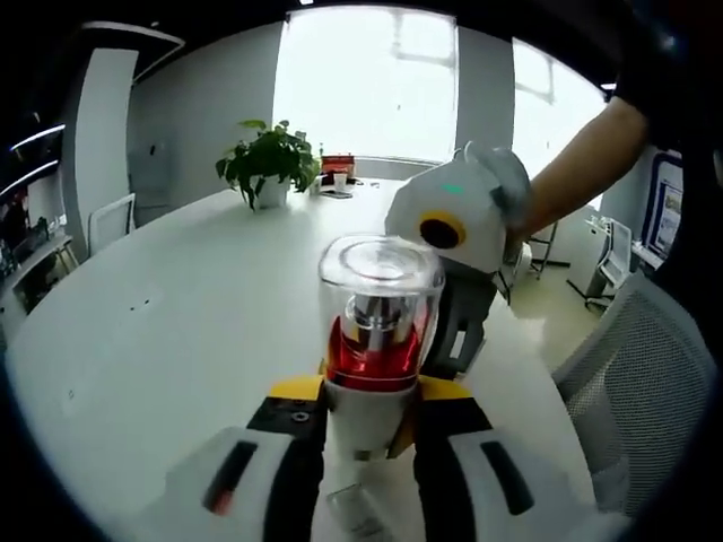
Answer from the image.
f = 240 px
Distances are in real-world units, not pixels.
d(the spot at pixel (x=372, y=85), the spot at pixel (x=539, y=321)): 257 centimetres
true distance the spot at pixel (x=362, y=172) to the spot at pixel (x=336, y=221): 169 centimetres
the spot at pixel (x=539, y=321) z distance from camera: 152 centimetres
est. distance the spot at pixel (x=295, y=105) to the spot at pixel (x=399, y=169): 124 centimetres
